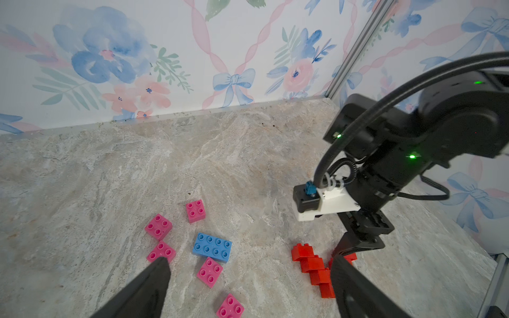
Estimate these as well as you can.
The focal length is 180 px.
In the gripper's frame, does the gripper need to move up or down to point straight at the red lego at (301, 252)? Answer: It's down.
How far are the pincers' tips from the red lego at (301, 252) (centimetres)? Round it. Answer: 29 centimetres.
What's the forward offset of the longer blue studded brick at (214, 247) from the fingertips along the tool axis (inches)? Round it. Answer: About 6 inches along the axis.
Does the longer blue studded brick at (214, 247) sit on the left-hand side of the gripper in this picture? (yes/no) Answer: yes
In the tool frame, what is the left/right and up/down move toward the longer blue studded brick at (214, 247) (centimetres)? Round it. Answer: Move 6 centimetres left and 18 centimetres down.
